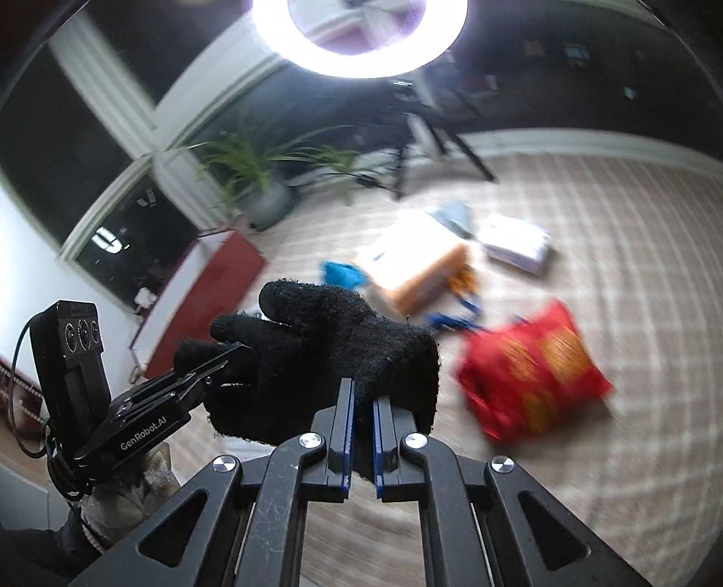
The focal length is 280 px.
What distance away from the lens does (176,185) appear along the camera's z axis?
2.191 feet

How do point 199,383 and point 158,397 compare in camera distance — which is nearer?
point 158,397

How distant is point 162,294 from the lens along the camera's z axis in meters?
0.50

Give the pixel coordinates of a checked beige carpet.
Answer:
[633, 226]

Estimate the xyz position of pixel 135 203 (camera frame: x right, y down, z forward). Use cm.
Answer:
(-68.7, -33.2, 58.8)

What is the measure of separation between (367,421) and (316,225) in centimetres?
46.5

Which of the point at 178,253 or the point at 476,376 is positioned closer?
the point at 476,376

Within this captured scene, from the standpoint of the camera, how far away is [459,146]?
13.68 inches

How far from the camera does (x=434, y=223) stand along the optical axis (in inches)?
12.21

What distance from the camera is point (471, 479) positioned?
6.6cm

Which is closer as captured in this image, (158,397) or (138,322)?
(158,397)

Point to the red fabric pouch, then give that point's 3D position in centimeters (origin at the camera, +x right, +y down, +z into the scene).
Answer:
(533, 375), at (12.7, 4.6, 17.6)

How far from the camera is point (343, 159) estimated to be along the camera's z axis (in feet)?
1.55

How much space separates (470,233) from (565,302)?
0.15 meters

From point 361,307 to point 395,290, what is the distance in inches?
5.53

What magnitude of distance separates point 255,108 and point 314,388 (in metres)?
0.67

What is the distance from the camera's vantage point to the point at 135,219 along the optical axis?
1.961 ft

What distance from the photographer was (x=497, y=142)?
0.42m

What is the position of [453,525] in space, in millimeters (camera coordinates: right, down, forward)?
(20, 46, 46)
